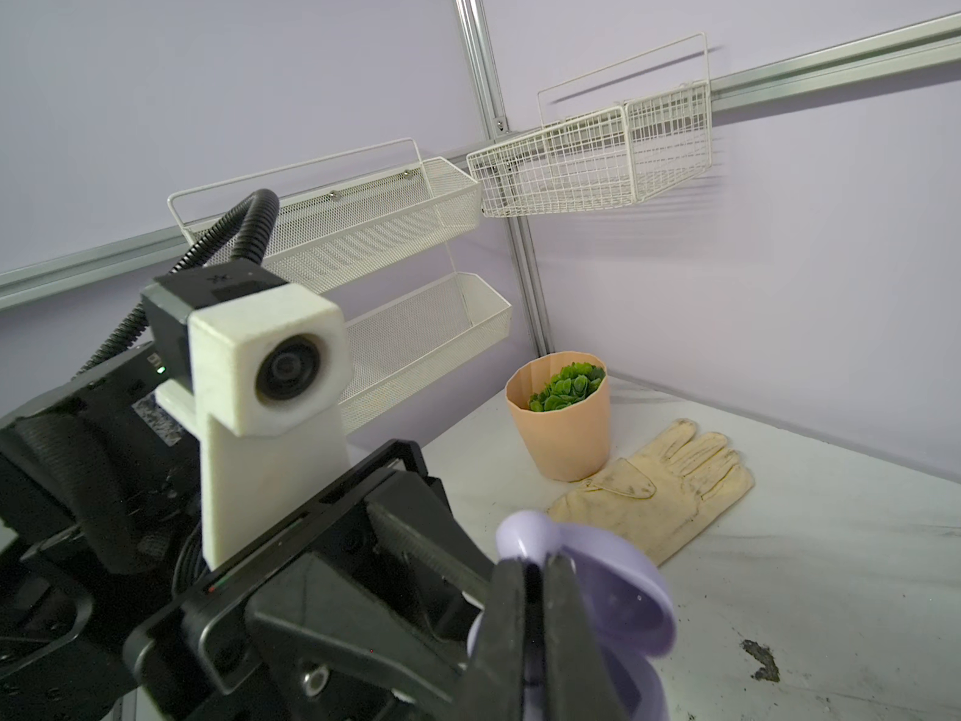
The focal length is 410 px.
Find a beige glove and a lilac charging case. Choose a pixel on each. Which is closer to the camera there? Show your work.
Beige glove: at (660, 493), depth ≈ 49.1 cm
Lilac charging case: at (623, 587), depth ≈ 10.3 cm
Depths: 10.3 < 49.1
Answer: lilac charging case
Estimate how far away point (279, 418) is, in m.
0.112
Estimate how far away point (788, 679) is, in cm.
32.0
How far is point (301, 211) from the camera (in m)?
0.544
